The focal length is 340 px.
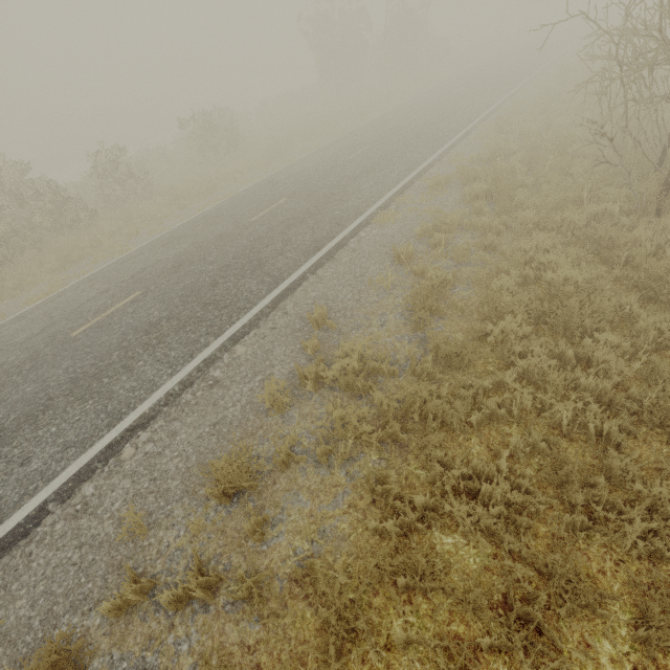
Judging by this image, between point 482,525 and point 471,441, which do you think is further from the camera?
point 471,441

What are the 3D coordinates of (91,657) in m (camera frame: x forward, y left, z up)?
(3.05, 2.21, -2.94)

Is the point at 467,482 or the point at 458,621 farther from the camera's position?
the point at 467,482

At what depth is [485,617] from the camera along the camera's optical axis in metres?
2.84

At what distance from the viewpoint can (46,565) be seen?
395cm

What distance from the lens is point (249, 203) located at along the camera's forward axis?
12.2 meters

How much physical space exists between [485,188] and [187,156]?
22.5 m

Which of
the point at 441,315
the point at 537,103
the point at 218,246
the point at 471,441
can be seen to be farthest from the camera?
the point at 537,103

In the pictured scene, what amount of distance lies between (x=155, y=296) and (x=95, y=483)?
15.3 feet

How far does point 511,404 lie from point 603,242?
406 cm

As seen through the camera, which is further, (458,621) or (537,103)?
(537,103)

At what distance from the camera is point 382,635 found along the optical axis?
301 centimetres

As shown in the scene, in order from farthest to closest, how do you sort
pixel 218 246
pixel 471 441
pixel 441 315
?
pixel 218 246 > pixel 441 315 > pixel 471 441

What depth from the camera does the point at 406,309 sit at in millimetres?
6137

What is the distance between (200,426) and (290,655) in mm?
3027

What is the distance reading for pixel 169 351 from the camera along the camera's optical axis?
637 cm

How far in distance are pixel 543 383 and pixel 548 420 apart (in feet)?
1.67

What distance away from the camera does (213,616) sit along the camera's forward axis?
3.24 m

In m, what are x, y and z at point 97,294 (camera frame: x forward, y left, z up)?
(8.93, 6.32, 1.07)

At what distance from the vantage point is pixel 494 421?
14.2ft

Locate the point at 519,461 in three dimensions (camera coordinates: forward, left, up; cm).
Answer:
(387, -213, -146)
